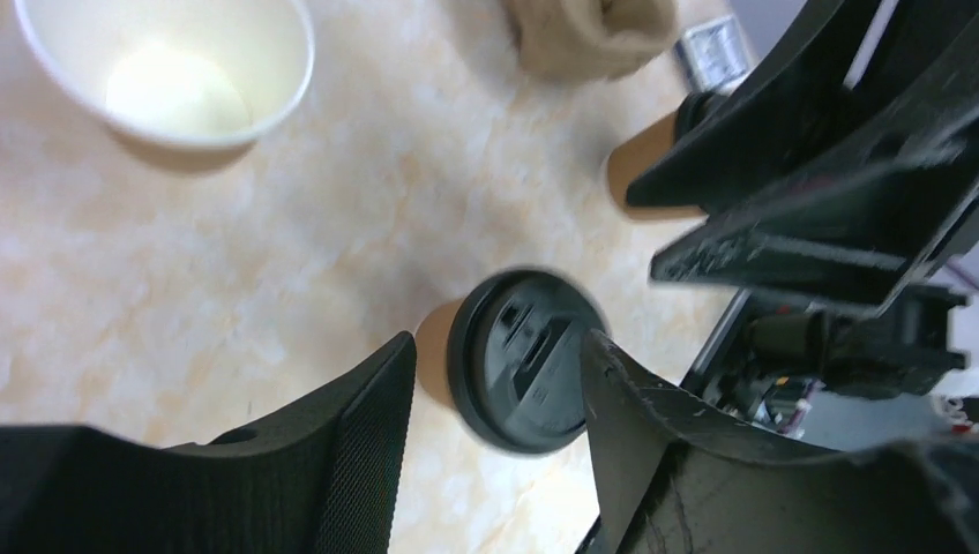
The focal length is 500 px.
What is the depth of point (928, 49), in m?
0.15
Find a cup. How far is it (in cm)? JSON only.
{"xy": [188, 69], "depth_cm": 25.3}
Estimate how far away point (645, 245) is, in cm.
42.1
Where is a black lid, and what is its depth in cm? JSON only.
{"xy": [524, 317], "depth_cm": 22.7}
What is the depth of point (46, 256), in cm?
21.7
